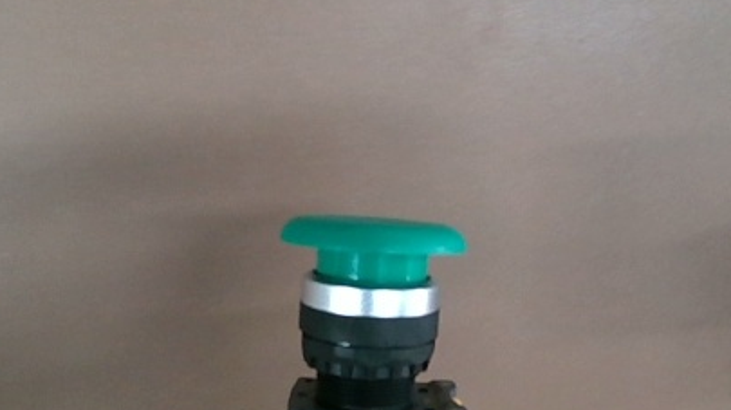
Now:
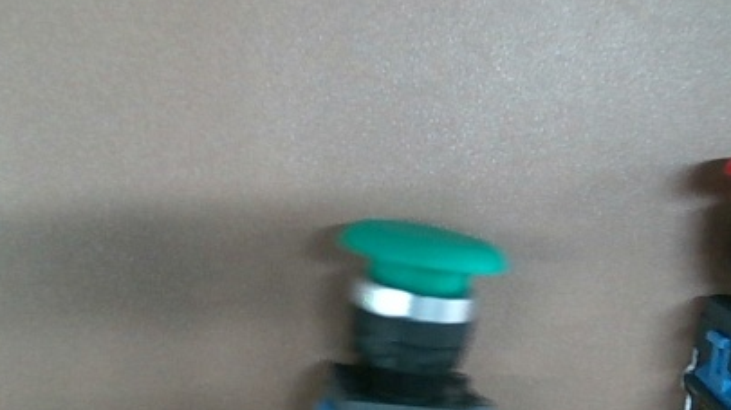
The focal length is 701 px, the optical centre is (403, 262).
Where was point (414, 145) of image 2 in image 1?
[594, 222]
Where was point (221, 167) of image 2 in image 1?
[477, 246]
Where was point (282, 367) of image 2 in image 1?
[516, 361]
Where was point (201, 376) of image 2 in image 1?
[467, 371]
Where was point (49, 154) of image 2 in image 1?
hidden
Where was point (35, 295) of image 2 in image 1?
hidden
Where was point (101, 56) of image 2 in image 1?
[403, 186]
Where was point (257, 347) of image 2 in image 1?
[500, 350]
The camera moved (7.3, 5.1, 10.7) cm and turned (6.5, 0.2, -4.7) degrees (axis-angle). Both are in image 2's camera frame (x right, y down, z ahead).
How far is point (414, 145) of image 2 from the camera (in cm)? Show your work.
In image 1: (594, 222)
Lens distortion: small
Without the rotation = (594, 222) rotated by (-6.5, -0.2, 4.7) degrees = (591, 317)
Disparity in x = 591 - 414 = 177 px
Pixels from centre = 591 - 403 = 188 px
Depth = (focal length · move right - pixels from centre · move ahead) / disparity = (701 · 7.3 - 188 · 10.7) / 177 = (5117.3 - 2011.6) / 177 = 3105.7 / 177 = 17.5 cm
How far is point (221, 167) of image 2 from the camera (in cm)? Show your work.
In image 1: (477, 246)
Lens distortion: small
Without the rotation = (477, 246) rotated by (-6.5, -0.2, 4.7) degrees = (473, 332)
Disparity in x = 473 - 221 = 252 px
Pixels from centre = 473 - 403 = 70 px
Depth = (focal length · move right - pixels from centre · move ahead) / disparity = (701 · 7.3 - 70 · 10.7) / 252 = (5117.3 - 749) / 252 = 4368.3 / 252 = 17.3 cm
